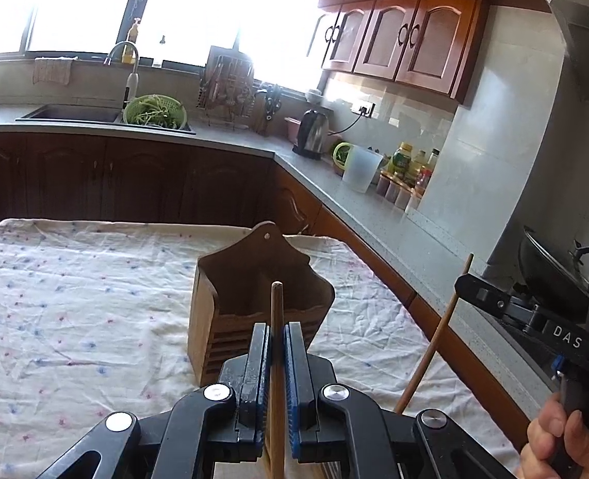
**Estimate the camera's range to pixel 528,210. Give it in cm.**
75.8 centimetres, roughly.

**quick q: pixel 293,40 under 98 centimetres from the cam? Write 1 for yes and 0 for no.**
0

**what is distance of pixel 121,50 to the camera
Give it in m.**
Maybe 1.264 metres.

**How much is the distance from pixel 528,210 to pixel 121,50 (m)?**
The distance is about 1.887 metres.

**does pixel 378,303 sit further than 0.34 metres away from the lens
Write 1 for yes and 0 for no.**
1

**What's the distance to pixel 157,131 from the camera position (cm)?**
113.2 centimetres.

